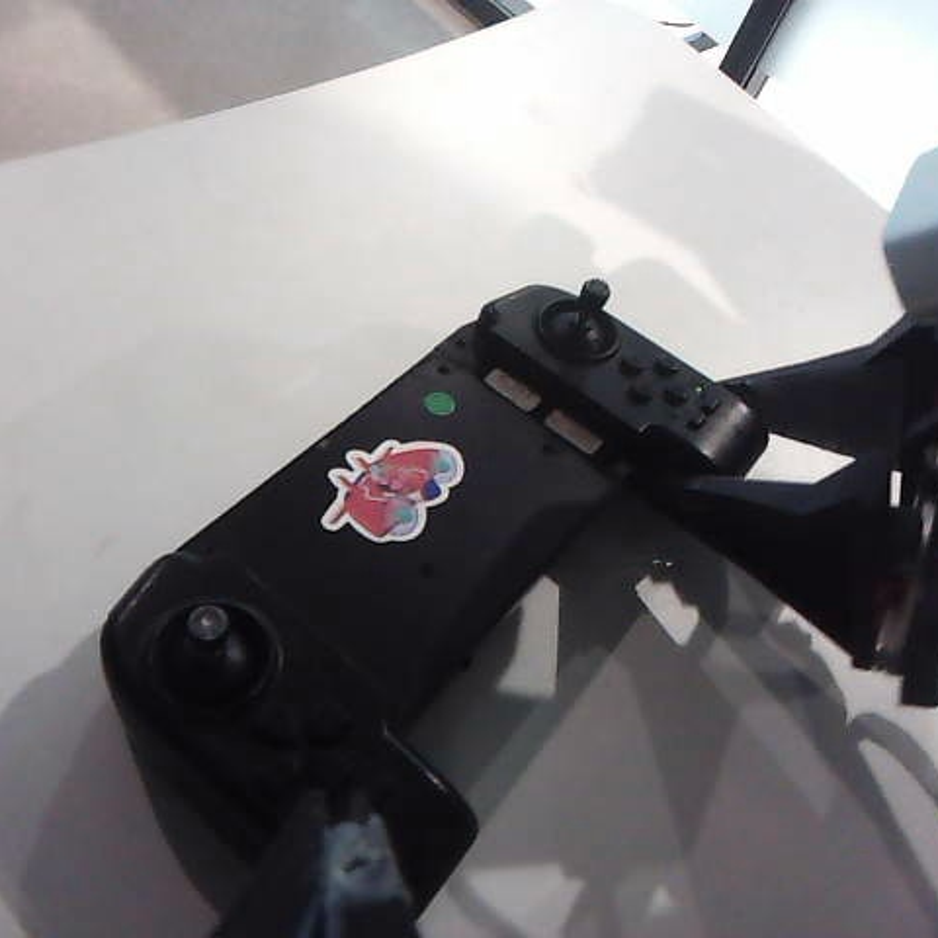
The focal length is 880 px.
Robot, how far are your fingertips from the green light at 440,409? Roughly 8.2 inches.
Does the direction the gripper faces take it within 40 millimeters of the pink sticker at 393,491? No.
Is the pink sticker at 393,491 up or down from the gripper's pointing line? Down.
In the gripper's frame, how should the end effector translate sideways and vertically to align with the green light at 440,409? 0.6 inches to the right, then 1.8 inches down.
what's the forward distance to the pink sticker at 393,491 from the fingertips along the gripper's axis Roughly 6.7 inches.
